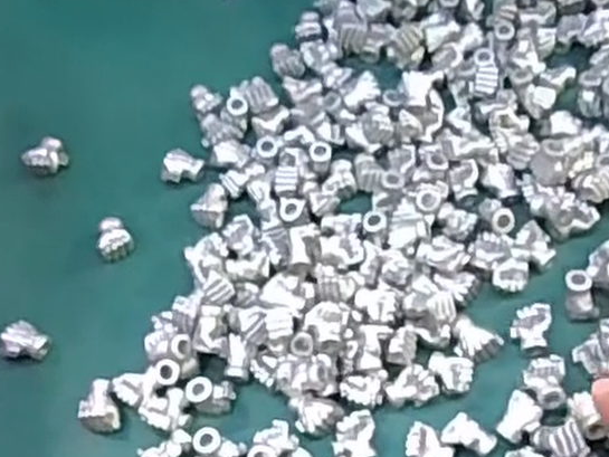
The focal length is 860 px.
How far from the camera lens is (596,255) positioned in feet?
1.08

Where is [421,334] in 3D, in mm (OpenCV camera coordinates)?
(43, 39, 314)

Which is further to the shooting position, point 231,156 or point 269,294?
point 231,156

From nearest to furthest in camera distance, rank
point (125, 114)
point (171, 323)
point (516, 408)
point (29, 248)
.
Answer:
point (516, 408)
point (171, 323)
point (29, 248)
point (125, 114)

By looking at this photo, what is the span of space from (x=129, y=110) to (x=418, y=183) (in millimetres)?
148

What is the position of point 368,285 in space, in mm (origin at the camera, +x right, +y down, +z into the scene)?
(24, 21, 322)

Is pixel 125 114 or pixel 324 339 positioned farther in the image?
pixel 125 114

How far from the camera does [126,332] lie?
0.34m

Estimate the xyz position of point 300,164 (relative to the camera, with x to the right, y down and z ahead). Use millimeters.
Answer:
(-2, -27, 365)

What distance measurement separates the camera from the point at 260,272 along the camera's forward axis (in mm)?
328

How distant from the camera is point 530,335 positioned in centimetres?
31.2

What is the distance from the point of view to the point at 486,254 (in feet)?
1.09

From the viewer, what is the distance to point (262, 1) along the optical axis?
1.464 feet

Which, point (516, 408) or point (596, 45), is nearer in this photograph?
point (516, 408)

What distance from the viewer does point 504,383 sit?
0.31 meters

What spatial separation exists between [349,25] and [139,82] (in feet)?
0.34

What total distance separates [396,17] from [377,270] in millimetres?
142

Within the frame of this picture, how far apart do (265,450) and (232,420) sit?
0.03 metres

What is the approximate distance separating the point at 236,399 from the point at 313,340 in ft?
0.12

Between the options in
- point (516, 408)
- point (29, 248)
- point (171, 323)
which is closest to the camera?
point (516, 408)

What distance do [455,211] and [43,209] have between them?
0.18m

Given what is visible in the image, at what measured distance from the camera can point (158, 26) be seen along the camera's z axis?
1.460ft

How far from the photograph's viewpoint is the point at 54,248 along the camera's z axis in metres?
0.36
